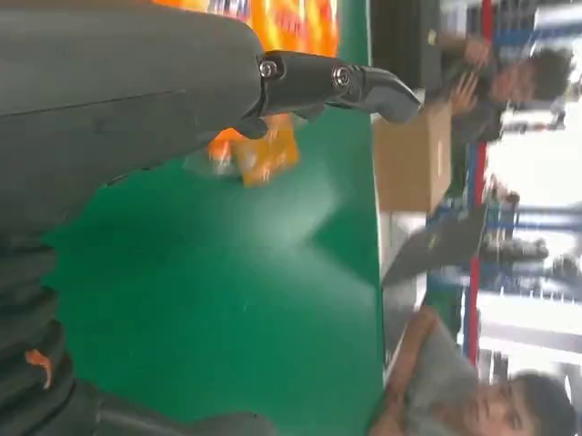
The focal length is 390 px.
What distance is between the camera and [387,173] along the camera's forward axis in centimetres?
82.5

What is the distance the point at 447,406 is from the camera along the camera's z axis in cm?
87.3

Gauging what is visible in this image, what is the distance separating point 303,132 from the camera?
555mm

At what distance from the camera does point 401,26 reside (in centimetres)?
75.4

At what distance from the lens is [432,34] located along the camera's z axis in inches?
31.84

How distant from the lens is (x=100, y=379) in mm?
303

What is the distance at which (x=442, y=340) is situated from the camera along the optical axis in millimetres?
1086

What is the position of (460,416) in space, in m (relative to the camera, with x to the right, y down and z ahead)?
(0.379, 0.445, 0.828)

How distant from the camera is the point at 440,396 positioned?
36.09 inches

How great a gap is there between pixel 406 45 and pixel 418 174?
0.26 metres

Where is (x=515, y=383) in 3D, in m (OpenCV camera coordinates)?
(0.474, 0.352, 0.773)

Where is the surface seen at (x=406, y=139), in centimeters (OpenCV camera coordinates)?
(24.1, -16.3, 78.7)

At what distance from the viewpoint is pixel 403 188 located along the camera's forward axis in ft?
2.70
